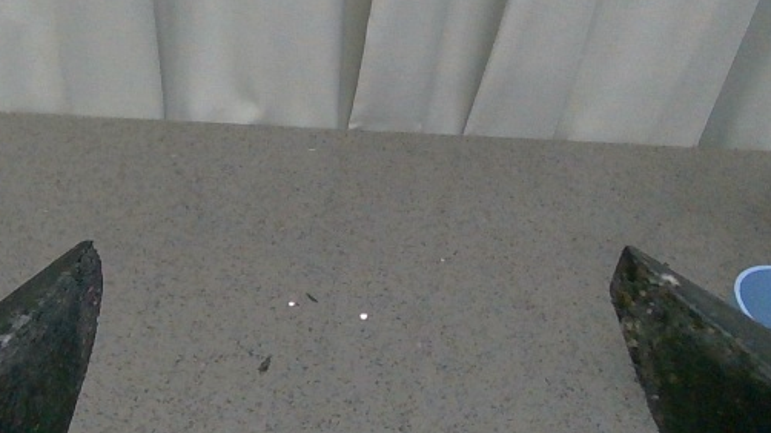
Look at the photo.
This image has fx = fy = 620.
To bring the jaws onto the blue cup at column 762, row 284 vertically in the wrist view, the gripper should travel 18.2 centimetres down.
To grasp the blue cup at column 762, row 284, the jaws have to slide right.
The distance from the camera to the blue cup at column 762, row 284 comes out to 36.5 centimetres.
